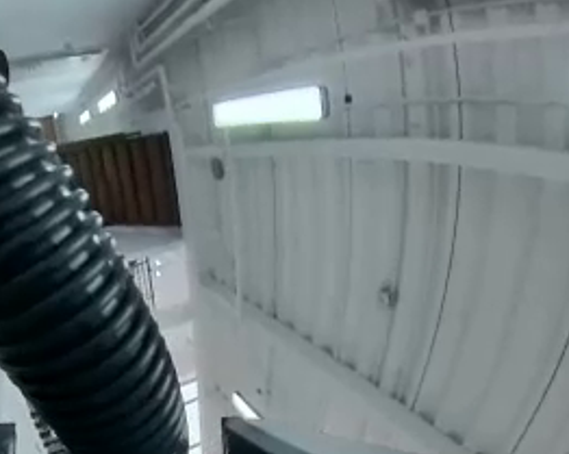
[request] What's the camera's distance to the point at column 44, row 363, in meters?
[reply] 0.06
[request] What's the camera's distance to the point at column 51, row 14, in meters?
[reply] 2.35
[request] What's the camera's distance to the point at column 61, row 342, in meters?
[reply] 0.06
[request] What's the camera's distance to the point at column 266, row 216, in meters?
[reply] 3.15
